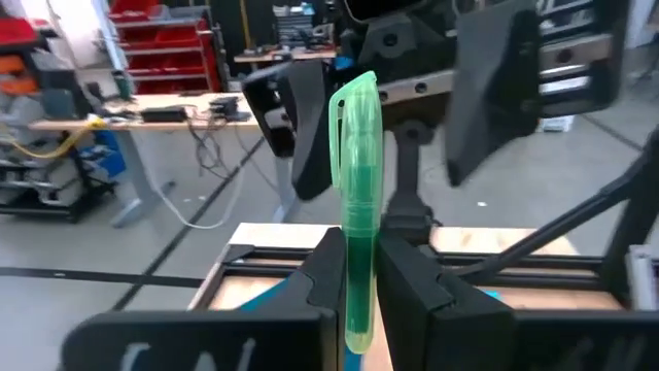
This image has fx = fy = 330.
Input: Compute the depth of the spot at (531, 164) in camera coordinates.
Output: Around 298.7 centimetres.
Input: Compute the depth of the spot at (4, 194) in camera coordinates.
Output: Around 254.3 centimetres.
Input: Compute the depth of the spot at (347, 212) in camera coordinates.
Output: Around 9.6 centimetres.
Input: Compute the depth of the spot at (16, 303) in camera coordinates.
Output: Around 186.3 centimetres.
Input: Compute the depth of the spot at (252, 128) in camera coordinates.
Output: Around 187.6 centimetres.
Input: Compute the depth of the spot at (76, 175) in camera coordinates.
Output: Around 259.4 centimetres.
